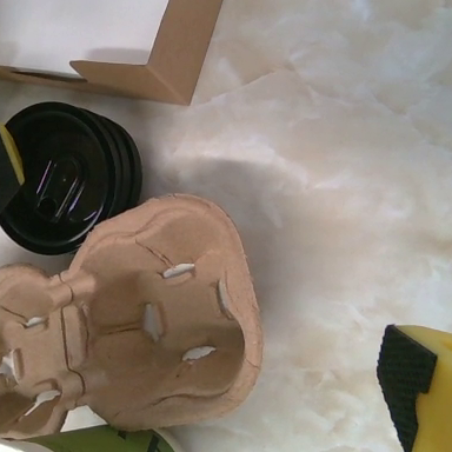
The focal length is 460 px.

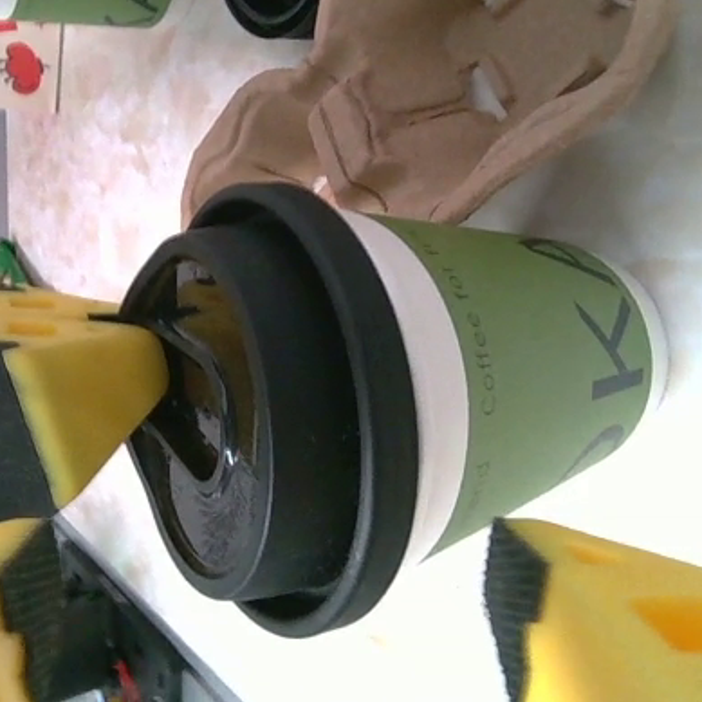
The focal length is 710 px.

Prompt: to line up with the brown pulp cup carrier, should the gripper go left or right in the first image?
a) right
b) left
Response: b

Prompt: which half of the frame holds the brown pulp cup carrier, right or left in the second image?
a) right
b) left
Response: a

